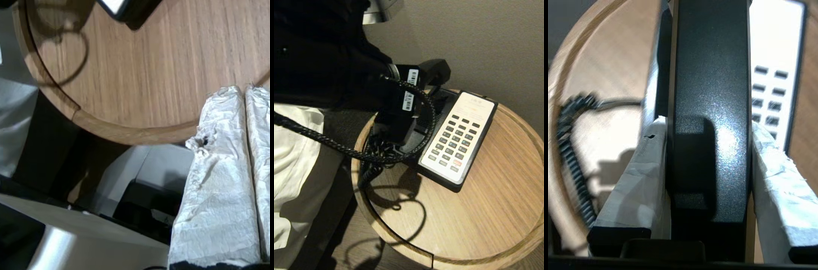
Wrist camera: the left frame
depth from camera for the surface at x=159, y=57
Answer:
I'd say 36.1 centimeters.
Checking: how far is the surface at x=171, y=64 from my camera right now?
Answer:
It's about 35.3 centimeters away.
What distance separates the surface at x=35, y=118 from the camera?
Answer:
Approximately 88.7 centimeters.
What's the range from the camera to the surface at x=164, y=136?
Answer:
34.5 centimeters.
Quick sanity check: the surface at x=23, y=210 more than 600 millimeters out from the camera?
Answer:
Nope
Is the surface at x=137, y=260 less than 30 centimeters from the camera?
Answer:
Nope
